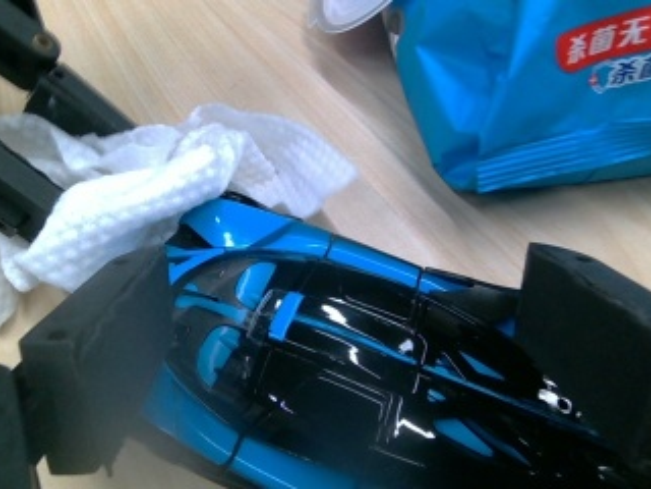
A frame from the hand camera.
farther from lens, the glossy blue-and-black toy car near (334,375) or the point at (269,137):
the point at (269,137)
nearer item, the point at (129,327) vs the point at (330,327):
the point at (129,327)
the point at (253,212) distance from viewpoint:
11.9 cm
the point at (102,428) camera distance:
6.1 cm
